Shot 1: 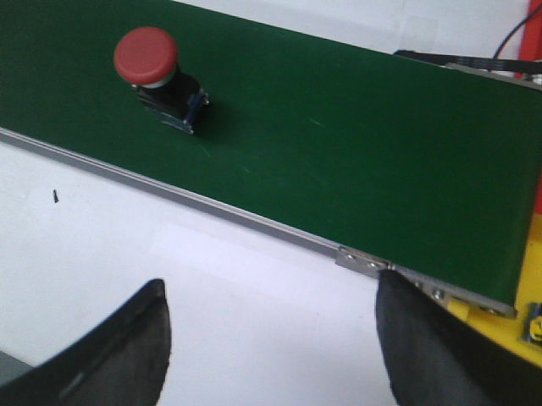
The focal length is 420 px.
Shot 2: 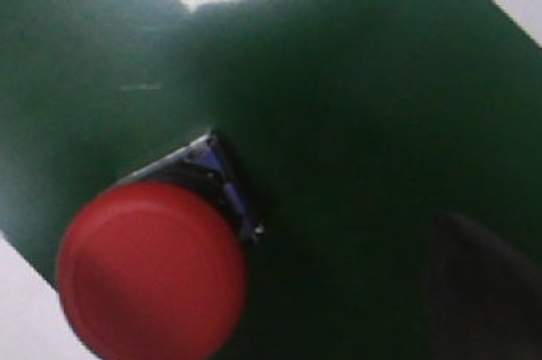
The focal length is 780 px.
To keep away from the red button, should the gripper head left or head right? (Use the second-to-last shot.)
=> right
